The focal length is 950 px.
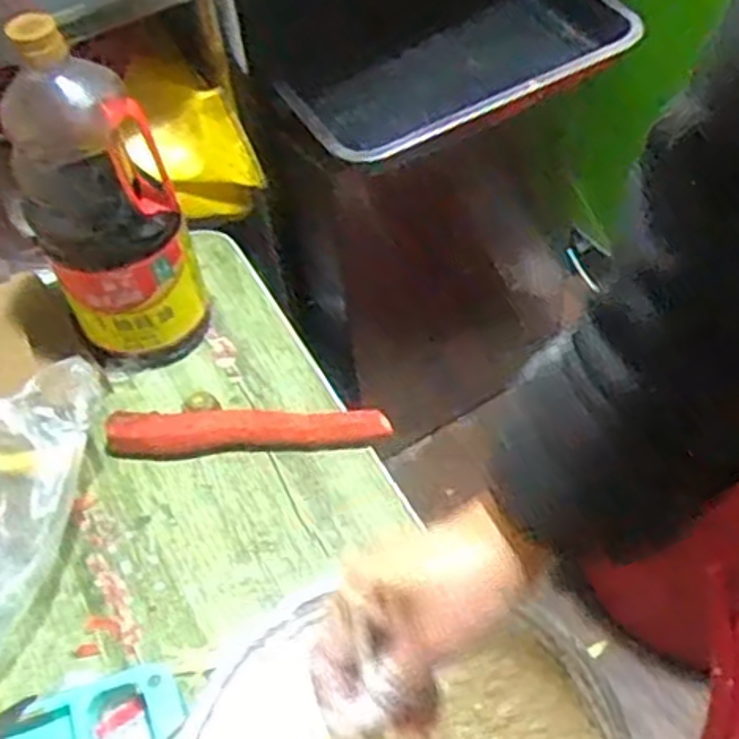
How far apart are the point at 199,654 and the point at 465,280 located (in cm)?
82.7

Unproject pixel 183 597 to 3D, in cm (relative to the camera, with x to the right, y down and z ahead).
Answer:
(-13.6, 16.7, 69.4)

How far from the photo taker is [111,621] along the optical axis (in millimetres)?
694

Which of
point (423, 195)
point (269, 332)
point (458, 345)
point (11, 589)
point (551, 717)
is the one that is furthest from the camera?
point (458, 345)

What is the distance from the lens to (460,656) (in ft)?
1.308

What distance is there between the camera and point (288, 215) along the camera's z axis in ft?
3.625

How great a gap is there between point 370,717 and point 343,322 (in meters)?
0.964

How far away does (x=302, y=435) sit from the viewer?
773 millimetres

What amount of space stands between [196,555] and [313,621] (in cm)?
18.9

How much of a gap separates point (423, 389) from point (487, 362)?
11.2 cm

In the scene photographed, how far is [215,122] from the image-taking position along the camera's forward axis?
3.469 feet

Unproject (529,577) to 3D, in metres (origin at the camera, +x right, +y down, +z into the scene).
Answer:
(0.067, 0.086, 0.394)

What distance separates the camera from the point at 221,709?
0.532 meters

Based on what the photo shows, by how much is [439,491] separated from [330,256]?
437 millimetres

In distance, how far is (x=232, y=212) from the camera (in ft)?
3.541

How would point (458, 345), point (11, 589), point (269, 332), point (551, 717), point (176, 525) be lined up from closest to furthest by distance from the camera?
point (551, 717)
point (11, 589)
point (176, 525)
point (269, 332)
point (458, 345)

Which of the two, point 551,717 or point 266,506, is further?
point 266,506

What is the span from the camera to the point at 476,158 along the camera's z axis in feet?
4.042

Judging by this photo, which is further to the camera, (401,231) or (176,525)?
(401,231)

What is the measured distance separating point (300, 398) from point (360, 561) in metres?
0.167

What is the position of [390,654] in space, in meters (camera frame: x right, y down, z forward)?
(0.009, 0.120, 0.398)

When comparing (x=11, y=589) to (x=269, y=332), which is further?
(x=269, y=332)

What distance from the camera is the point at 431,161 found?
1150 mm
